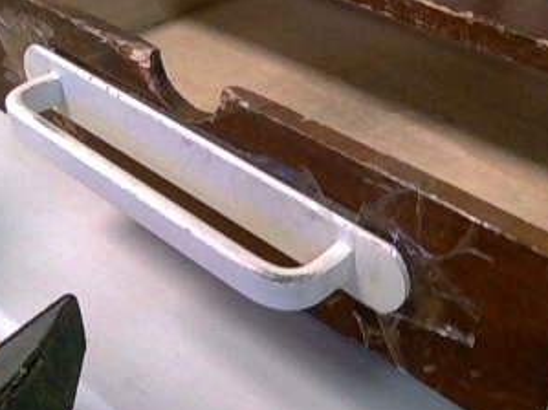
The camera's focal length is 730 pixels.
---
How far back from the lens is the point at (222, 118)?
approx. 0.265 m
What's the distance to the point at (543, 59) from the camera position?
approx. 0.273 m
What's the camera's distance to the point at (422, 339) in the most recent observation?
approx. 0.248 m
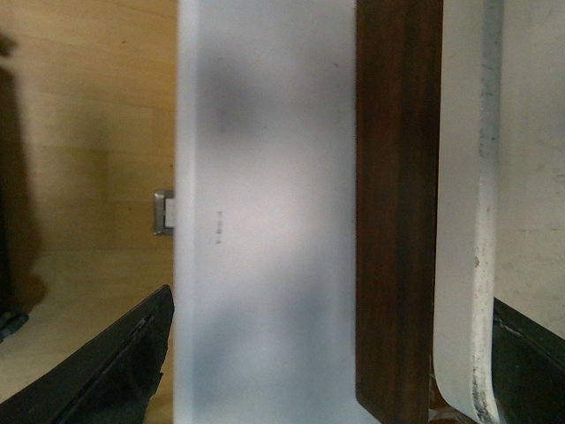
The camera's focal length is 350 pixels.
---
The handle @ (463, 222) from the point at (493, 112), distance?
approx. 0.027 m
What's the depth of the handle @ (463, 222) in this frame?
approx. 0.088 m
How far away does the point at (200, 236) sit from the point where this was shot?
approx. 0.222 m
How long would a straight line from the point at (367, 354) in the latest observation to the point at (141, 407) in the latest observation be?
approx. 0.199 m
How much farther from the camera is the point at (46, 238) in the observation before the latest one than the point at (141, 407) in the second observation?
0.405 m
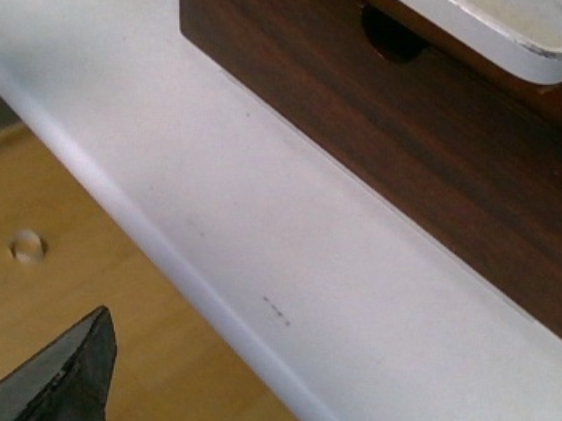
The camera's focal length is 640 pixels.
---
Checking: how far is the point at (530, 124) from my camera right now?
approx. 0.281 m
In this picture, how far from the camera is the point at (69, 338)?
approx. 0.092 m
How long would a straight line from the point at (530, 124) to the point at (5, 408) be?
approx. 0.257 m
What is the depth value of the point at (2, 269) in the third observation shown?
approx. 1.218 m
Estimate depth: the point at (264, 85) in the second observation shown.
approx. 0.238 m
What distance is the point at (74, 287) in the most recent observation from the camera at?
approx. 1.203 m
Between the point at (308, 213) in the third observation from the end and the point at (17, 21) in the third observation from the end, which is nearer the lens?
the point at (308, 213) in the third observation from the end
